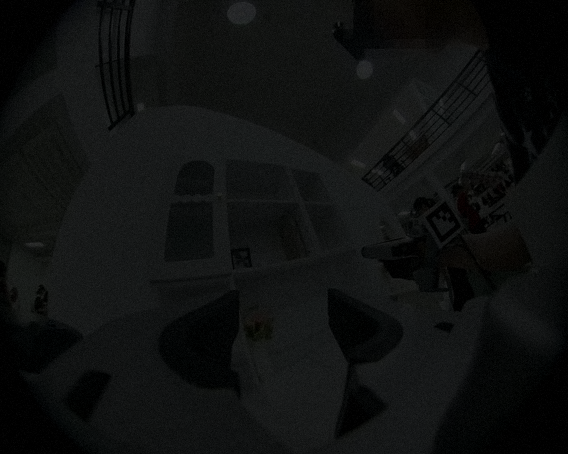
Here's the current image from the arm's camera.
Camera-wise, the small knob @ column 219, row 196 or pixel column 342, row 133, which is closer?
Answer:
The small knob @ column 219, row 196
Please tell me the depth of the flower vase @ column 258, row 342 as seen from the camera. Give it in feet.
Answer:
1.5 ft
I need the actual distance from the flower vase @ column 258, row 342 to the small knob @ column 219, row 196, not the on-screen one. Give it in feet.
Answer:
2.2 ft
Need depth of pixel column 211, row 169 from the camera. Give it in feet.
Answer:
2.0 ft
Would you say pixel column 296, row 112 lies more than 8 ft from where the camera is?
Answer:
Yes
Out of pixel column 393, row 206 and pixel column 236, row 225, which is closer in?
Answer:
Pixel column 236, row 225
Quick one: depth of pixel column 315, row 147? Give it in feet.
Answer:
18.0 ft
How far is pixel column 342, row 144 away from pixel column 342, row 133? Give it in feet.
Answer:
1.5 ft
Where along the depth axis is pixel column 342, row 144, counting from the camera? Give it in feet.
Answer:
16.3 ft
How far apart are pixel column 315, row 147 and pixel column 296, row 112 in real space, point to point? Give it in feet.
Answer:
6.1 ft
